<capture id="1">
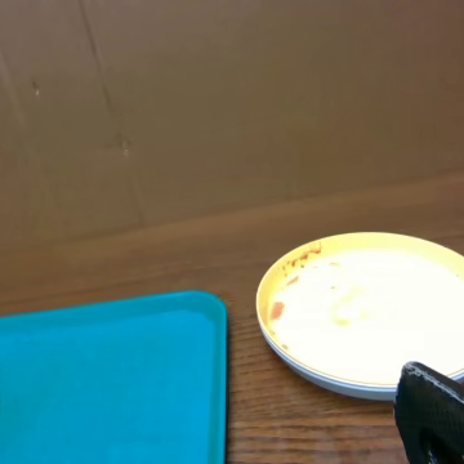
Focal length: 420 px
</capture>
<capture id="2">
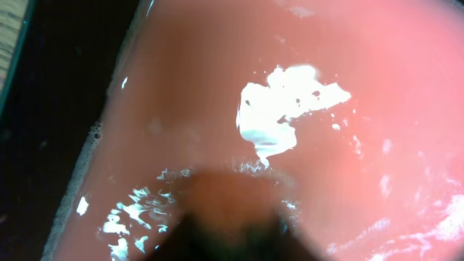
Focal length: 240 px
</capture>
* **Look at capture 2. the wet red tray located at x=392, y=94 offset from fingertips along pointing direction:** 2.5 centimetres
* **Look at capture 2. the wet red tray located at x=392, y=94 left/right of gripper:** right
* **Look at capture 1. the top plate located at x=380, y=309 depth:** 34.8 centimetres
